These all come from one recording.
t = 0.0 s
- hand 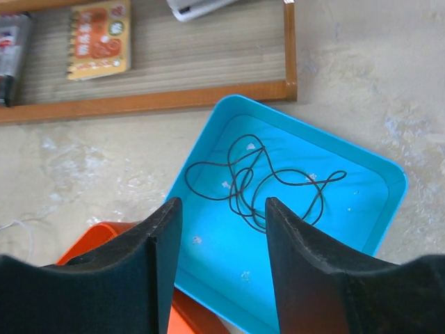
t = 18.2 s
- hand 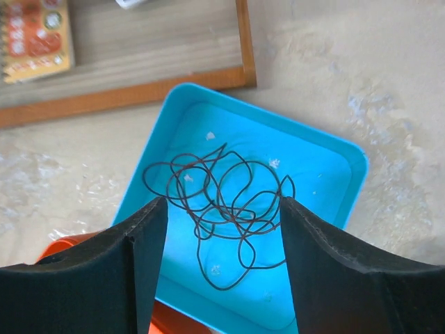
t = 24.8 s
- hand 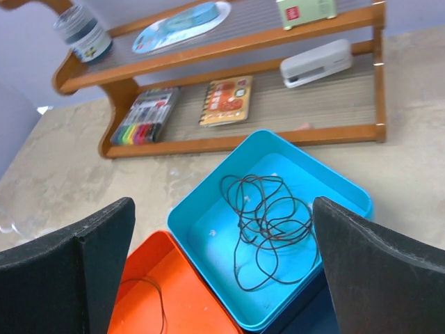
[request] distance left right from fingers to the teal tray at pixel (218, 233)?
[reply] 0.009 metres to the left.
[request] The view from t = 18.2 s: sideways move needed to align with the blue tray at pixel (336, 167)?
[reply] 0.110 metres to the right.
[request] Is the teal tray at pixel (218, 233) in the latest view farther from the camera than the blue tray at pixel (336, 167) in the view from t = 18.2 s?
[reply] Yes.
